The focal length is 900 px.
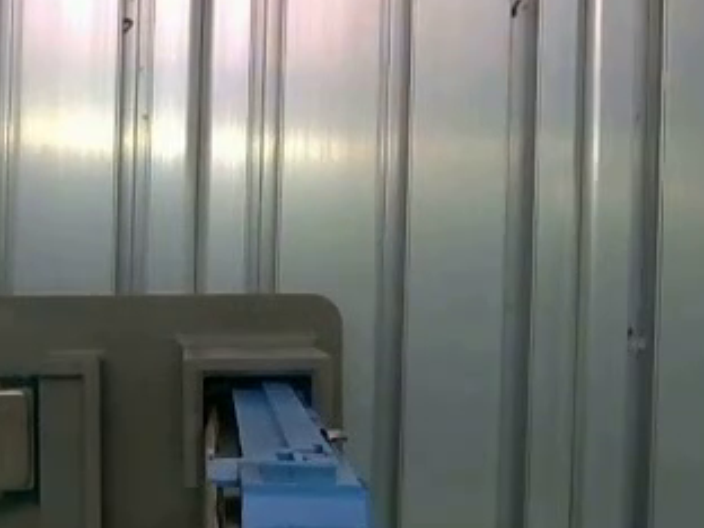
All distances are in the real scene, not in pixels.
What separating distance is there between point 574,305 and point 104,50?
16.6cm

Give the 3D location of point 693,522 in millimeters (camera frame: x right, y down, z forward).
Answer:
(107, 82, 298)

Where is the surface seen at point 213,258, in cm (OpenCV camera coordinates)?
(-4.2, -0.2, 26.9)

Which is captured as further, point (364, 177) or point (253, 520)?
point (364, 177)

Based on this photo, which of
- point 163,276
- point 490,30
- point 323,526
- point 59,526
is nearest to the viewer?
point 323,526

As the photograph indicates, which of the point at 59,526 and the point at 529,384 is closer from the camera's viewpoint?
the point at 59,526

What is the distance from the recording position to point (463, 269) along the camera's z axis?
0.285 m

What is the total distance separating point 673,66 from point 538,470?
0.134m

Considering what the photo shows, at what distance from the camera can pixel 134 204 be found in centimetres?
26.6

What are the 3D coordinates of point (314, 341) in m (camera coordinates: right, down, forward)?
(-0.012, 0.023, 0.266)

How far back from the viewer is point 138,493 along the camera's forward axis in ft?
0.842

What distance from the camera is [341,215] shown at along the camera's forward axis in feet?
0.910

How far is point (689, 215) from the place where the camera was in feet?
0.979

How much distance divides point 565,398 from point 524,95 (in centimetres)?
9.6

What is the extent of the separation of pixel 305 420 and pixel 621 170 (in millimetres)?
155

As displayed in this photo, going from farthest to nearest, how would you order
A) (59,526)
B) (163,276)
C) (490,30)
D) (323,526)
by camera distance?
(490,30)
(163,276)
(59,526)
(323,526)

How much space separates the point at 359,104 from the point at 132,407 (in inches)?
4.52

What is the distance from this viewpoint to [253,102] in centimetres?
27.3

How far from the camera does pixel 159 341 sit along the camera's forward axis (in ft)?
0.847

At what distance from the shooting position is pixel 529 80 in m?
0.291

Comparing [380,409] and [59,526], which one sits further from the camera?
[380,409]

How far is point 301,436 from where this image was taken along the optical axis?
0.169m

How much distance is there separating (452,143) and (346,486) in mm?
169
